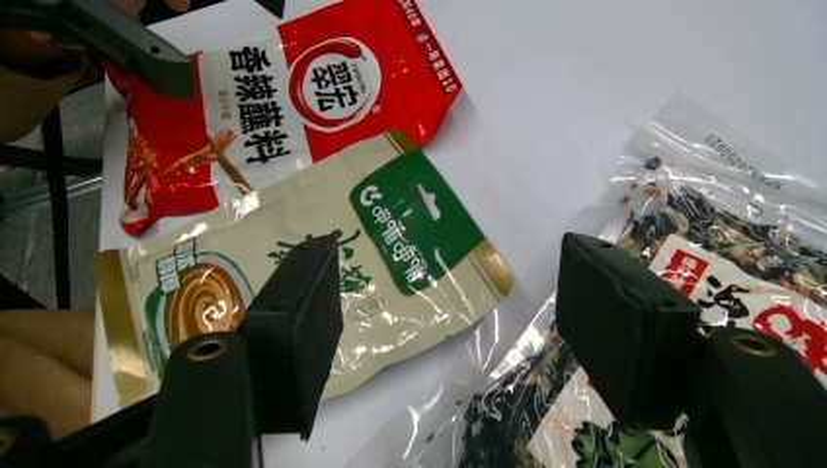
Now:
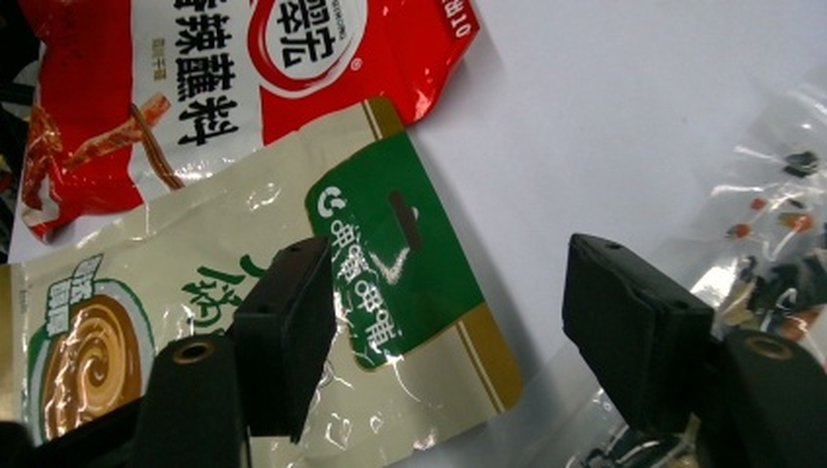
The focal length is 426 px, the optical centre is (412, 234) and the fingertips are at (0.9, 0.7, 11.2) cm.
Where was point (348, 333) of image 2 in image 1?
[391, 277]
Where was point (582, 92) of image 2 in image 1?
[529, 127]
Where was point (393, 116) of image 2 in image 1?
[408, 140]
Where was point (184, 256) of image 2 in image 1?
[264, 235]
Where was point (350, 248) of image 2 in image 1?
[388, 223]
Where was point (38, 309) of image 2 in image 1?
[149, 277]
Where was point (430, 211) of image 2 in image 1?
[444, 195]
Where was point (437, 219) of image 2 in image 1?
[449, 199]
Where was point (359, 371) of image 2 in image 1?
[402, 298]
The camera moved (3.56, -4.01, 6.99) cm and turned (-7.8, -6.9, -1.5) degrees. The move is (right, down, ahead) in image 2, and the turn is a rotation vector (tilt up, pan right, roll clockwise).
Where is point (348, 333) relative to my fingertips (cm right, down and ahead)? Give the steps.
Same point in image 1: (391, 277)
Lens distortion: small
Corrected for the turn = (391, 277) rotated by (7.8, 6.9, 1.5) degrees = (442, 219)
Parallax in y = 219 - 333 = -114 px
Pixels from centre = 219 - 234 = -15 px
Depth = (focal length * move down - pixels from centre * move ahead) / parallax = (426 * (-4.01) - (-15) * 6.99) / (-114) = (-1708.26 - (-104.85)) / (-114) = -1603.41 / (-114) = 14.1 cm
Right of the camera = (x - centre x) * depth / focal length = (348 - 412) * 14.1 / 426 = -2.1 cm
Down from the camera = (y - centre y) * depth / focal length = (333 - 234) * 14.1 / 426 = 3.3 cm
Offset = (right, down, depth) - fingertips = (-2.1, 3.3, 14.1) - (0.9, 0.7, 11.2) = (-3.0, 2.6, 2.9) cm
If I closed now, would that point be between the fingertips? no
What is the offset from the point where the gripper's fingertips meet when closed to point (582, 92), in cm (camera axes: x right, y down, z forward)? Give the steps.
Same point in image 1: (529, 127)
Lens distortion: small
Corrected for the turn = (529, 127) rotated by (7.8, 6.9, 1.5) degrees = (597, 61)
Parallax in y = 61 - 92 = -31 px
Pixels from centre = 61 - 234 = -173 px
Depth = (focal length * move down - pixels from centre * move ahead) / parallax = (426 * (-4.01) - (-173) * 6.99) / (-31) = (-1708.26 - (-1209.27)) / (-31) = -498.99 / (-31) = 16.1 cm
Right of the camera = (x - centre x) * depth / focal length = (582 - 412) * 16.1 / 426 = 6.4 cm
Down from the camera = (y - centre y) * depth / focal length = (92 - 234) * 16.1 / 426 = -5.4 cm
Offset = (right, down, depth) - fingertips = (6.4, -5.4, 16.1) - (0.9, 0.7, 11.2) = (5.5, -6.1, 4.9) cm
If I closed now, would that point be between the fingertips? no
